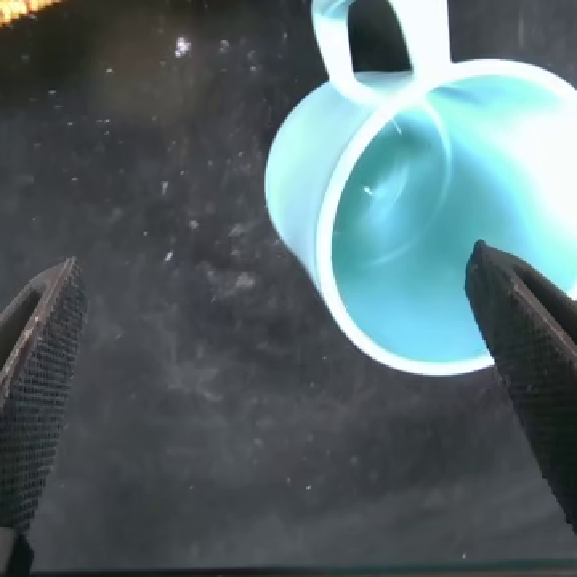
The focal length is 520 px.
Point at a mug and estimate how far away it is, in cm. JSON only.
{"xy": [436, 209], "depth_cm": 19.6}
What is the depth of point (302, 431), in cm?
25.6
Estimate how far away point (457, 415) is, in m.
0.269
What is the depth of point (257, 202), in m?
0.212
